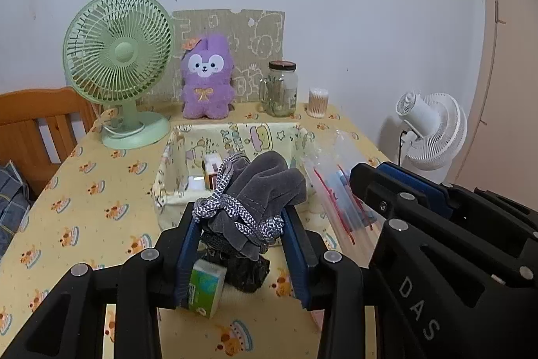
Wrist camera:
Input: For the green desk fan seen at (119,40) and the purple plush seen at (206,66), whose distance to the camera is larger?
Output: the purple plush
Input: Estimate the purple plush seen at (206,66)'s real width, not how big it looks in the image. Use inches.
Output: 4.7 inches
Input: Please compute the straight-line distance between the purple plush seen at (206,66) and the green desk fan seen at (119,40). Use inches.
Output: 10.5 inches
